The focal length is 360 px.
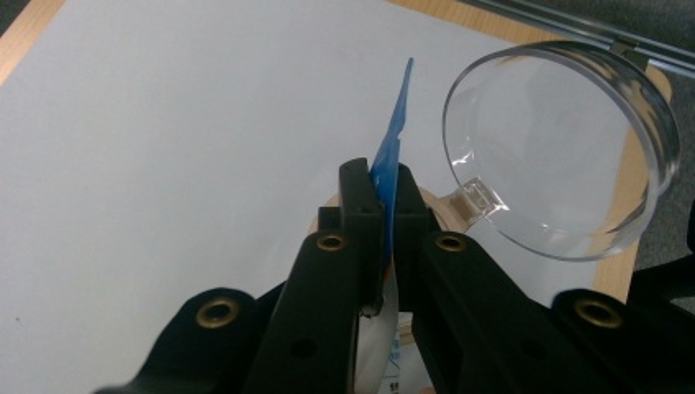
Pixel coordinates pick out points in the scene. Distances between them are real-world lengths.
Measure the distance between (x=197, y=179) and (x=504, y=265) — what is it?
0.798 feet

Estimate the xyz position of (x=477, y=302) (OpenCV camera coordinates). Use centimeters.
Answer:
(2.2, 1.8, 6.0)

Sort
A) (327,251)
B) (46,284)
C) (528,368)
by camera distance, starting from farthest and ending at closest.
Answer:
1. (46,284)
2. (327,251)
3. (528,368)

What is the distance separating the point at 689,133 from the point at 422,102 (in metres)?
1.18

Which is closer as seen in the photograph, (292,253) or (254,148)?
(292,253)

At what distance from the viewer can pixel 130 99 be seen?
30.0 cm

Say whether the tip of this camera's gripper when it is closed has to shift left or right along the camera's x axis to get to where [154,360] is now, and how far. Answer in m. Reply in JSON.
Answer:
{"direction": "left", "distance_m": 0.038}

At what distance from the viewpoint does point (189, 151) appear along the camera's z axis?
28.6 cm

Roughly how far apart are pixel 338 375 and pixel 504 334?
1.02 inches

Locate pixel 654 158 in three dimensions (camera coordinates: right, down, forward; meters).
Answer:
(0.079, -0.010, 0.091)

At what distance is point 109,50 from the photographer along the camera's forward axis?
1.026ft

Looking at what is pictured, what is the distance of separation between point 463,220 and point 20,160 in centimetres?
34.2

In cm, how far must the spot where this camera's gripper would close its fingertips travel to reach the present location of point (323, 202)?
16.5

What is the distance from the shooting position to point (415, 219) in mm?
88

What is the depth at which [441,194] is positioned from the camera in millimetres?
276

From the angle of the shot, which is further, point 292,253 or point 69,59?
point 69,59

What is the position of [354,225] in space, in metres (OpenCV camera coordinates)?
(0.002, 0.007, 0.087)

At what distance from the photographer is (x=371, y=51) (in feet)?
1.02

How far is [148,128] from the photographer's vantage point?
0.958 feet

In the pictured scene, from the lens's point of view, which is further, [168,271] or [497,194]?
[168,271]

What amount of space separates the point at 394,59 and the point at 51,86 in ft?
0.97

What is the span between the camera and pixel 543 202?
148 mm

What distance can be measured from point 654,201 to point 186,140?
0.29 m

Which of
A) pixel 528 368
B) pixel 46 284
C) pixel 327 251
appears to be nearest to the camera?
pixel 528 368

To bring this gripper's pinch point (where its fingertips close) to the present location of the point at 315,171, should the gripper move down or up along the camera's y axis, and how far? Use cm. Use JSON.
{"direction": "up", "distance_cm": 2.2}

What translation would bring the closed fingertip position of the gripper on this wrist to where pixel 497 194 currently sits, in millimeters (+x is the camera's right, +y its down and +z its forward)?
(57, -3, 48)

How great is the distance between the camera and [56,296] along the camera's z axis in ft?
0.84
